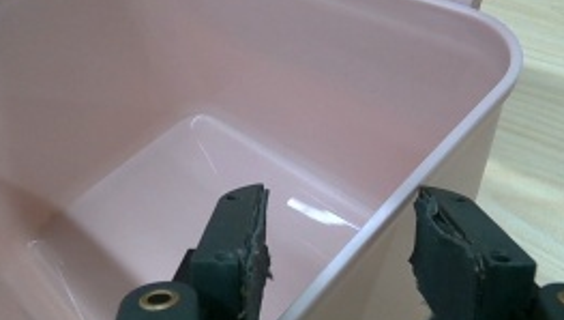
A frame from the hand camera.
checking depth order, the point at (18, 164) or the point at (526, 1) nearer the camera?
point at (18, 164)

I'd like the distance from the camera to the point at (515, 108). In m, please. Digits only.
0.286

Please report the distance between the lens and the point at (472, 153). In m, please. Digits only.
0.130

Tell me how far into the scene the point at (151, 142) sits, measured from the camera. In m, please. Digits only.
0.311

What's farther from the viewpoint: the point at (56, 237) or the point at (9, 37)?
point at (56, 237)

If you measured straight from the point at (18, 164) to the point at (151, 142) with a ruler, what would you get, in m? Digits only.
0.081

